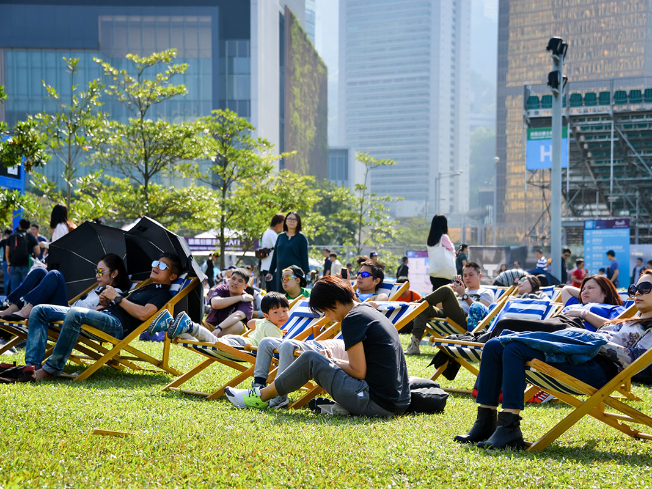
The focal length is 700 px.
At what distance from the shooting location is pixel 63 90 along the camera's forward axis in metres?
60.7

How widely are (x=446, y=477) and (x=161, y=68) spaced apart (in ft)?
201

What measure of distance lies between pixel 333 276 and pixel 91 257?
378cm

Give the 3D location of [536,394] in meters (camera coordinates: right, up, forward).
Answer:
(1.65, -1.18, 5.46)

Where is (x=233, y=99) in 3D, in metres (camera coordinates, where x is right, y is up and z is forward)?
(-8.12, 12.69, 60.81)

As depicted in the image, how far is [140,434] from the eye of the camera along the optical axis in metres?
3.79

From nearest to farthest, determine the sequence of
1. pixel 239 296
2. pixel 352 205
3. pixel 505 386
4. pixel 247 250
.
pixel 505 386, pixel 239 296, pixel 247 250, pixel 352 205

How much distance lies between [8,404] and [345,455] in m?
2.41

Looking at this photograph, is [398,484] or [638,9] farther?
[638,9]

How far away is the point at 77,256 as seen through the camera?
24.9 ft

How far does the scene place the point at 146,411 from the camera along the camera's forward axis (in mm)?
4640

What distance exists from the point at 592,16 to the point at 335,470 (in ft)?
280

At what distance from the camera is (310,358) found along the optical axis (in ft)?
15.3

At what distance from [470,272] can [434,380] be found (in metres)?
2.42

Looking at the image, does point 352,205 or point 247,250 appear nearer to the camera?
point 247,250

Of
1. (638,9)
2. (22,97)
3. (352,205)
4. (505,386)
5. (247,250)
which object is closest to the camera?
(505,386)

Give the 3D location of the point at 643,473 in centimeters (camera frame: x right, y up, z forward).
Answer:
(152, -109, 332)

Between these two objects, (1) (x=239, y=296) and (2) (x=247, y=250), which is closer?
(1) (x=239, y=296)

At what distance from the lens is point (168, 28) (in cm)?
6271

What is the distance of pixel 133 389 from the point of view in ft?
18.7

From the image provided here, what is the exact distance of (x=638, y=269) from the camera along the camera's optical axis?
2187cm

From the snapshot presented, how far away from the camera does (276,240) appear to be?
967 centimetres

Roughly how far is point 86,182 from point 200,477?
12.2 meters
